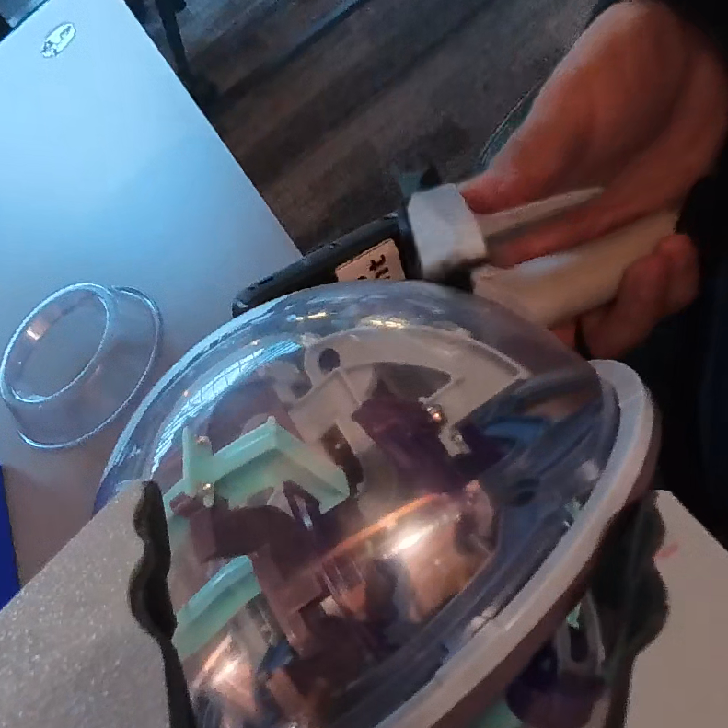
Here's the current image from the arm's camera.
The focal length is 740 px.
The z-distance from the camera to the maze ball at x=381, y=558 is 6.1 in.
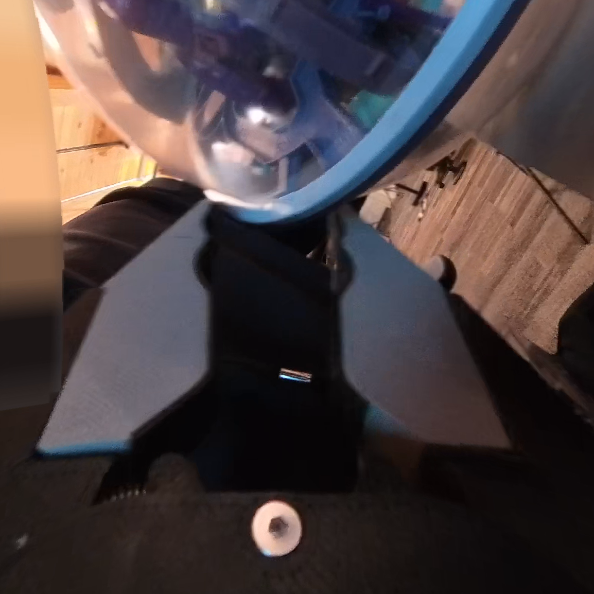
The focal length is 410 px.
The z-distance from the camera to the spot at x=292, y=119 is 3.9 in.
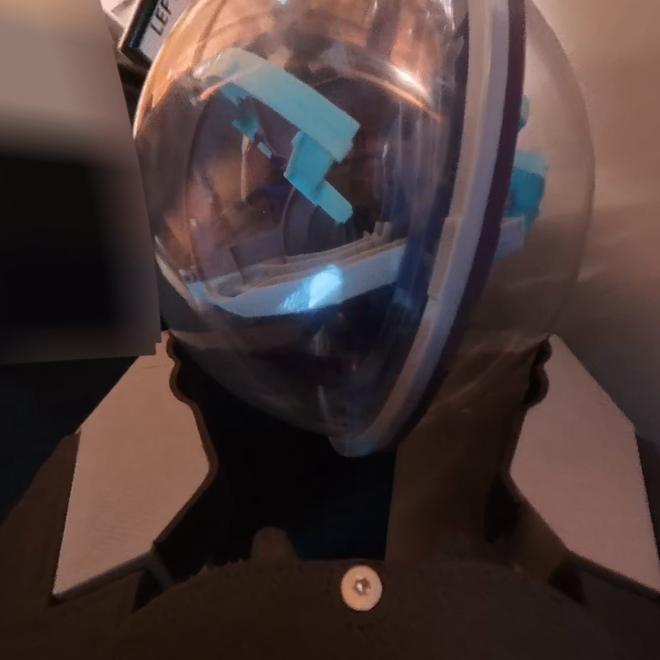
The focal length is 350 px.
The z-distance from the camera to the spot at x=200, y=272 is 3.6 in.
